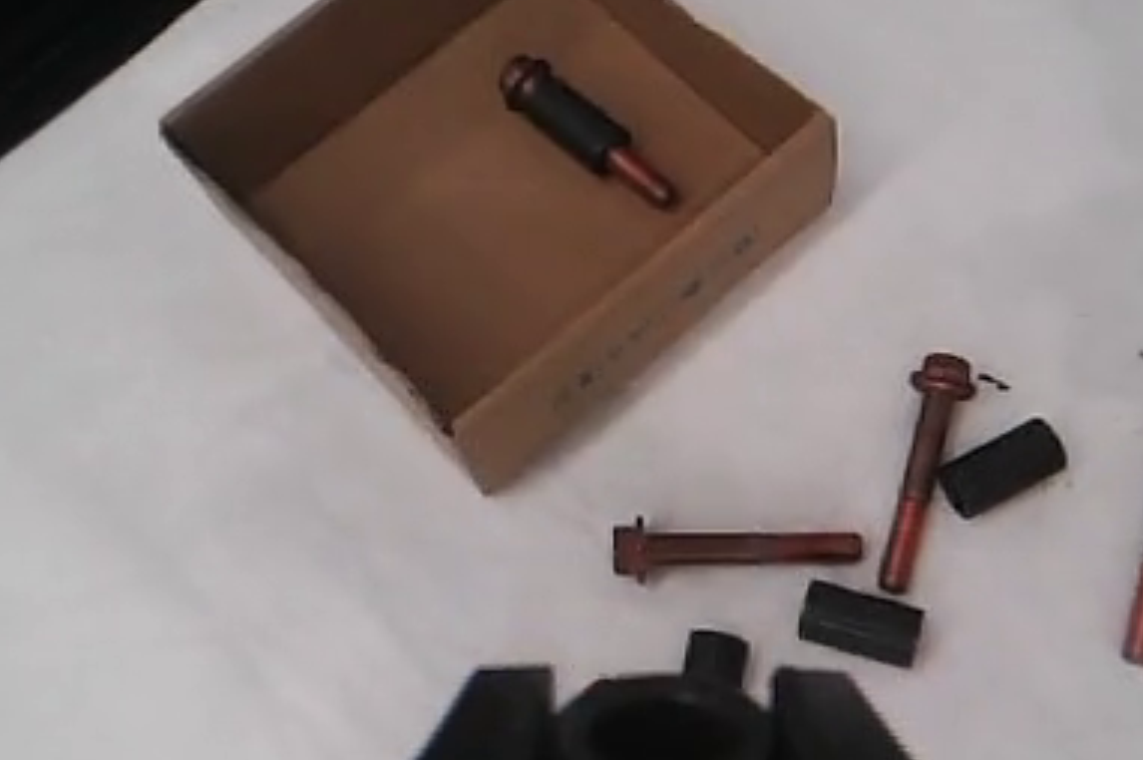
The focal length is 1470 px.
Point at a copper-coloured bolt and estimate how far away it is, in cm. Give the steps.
Pixel: (641, 552)
Edge pixels: (614, 550), (863, 550)
Span in the image = 863 - 614 = 249 px
True span: about 7.4 cm
Distance from the camera = focal length * true span / span in the image = 1470 * 7.4 / 249 = 43.7 cm
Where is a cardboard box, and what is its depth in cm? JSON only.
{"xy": [504, 282], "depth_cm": 48.5}
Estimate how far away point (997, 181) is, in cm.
48.8
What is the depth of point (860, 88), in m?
0.512
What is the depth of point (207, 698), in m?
0.449
